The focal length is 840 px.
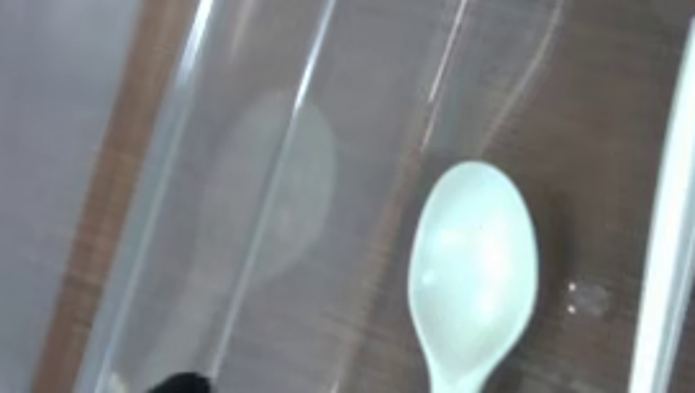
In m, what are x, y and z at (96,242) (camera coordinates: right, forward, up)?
(-0.073, 0.271, -0.013)

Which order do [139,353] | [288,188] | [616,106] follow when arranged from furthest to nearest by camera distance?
[139,353] > [288,188] > [616,106]

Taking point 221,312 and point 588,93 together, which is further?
point 221,312

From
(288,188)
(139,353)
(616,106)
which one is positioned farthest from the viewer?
(139,353)

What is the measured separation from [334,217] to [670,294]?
94mm

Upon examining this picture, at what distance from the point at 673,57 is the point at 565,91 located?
29 millimetres

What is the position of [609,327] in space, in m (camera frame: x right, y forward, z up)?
(0.068, 0.211, -0.034)

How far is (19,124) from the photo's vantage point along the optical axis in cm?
28.1

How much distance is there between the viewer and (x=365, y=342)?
0.783 ft

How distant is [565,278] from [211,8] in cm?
12.9

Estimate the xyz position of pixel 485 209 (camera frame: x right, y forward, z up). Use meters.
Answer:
(0.035, 0.209, -0.003)

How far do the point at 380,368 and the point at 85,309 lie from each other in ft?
0.310

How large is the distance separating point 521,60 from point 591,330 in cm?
7.3

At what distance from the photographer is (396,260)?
0.768ft

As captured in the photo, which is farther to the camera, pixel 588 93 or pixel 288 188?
pixel 288 188

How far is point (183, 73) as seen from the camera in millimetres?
257

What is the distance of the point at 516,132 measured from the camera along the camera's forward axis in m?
0.218

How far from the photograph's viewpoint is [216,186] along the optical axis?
25.5cm

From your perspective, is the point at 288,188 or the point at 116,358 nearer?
the point at 288,188

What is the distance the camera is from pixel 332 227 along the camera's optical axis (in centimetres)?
24.1

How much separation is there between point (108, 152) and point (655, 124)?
16.2cm

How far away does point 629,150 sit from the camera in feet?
0.678

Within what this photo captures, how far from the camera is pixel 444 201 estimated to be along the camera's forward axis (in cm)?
21.5
